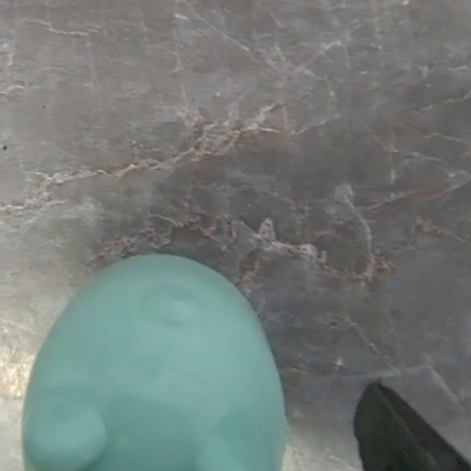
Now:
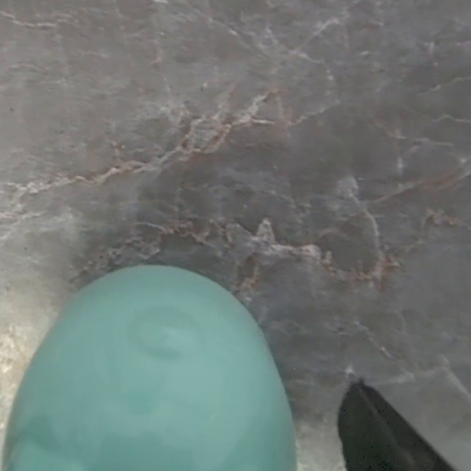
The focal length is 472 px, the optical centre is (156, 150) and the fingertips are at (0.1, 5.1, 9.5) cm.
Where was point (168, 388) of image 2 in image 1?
[173, 357]
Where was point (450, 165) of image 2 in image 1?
[439, 179]
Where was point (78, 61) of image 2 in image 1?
[105, 67]
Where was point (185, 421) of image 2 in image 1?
[187, 387]
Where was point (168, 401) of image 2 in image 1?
[173, 369]
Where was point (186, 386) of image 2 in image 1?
[190, 356]
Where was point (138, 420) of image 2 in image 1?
[145, 383]
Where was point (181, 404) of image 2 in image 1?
[184, 373]
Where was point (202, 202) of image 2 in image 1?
[211, 199]
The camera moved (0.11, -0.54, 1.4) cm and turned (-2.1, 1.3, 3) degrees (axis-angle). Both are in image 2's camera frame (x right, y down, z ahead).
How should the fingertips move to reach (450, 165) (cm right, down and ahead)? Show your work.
Same point in image 1: (439, 179)
Lens distortion: small
Without the rotation = (439, 179) rotated by (2.1, -1.3, -3) degrees = (425, 147)
Shift in x = 425 - 450 = -25 px
Pixels from centre = 425 - 156 = 269 px
Depth = (focal length * move right - pixels from centre * move ahead) / shift = (472 * 0.11 - 269 * 1.4) / (-25) = (51.92 - 376.6) / (-25) = -324.68 / (-25) = 13.0 cm
Right of the camera = (x - centre x) * depth / focal length = (450 - 156) * 13.0 / 472 = 8.1 cm
Down from the camera = (y - centre y) * depth / focal length = (165 - 150) * 13.0 / 472 = 0.4 cm
From the fingertips = (right, down, depth) - fingertips = (8.1, 0.4, 13.0) - (0.1, 5.1, 9.5) = (8.0, -4.7, 3.5) cm
Would closing now pinch that exact spot? no
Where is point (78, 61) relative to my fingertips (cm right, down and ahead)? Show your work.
Same point in image 1: (105, 67)
Lens distortion: small
Without the rotation = (105, 67) rotated by (2.1, -1.3, -3) degrees = (89, 52)
Shift in x = 89 - 78 = 11 px
Pixels from centre = 89 - 156 = -67 px
Depth = (focal length * move right - pixels from centre * move ahead) / shift = (472 * 0.11 - (-67) * 1.4) / 11 = (51.92 - (-93.8)) / 11 = 145.72 / 11 = 13.2 cm
Right of the camera ≈ -2.2 cm
Down from the camera ≈ -2.3 cm
From the fingertips = (right, down, depth) - fingertips = (-2.2, -2.3, 13.2) - (0.1, 5.1, 9.5) = (-2.3, -7.4, 3.7) cm
Would closing now pinch that exact spot? no
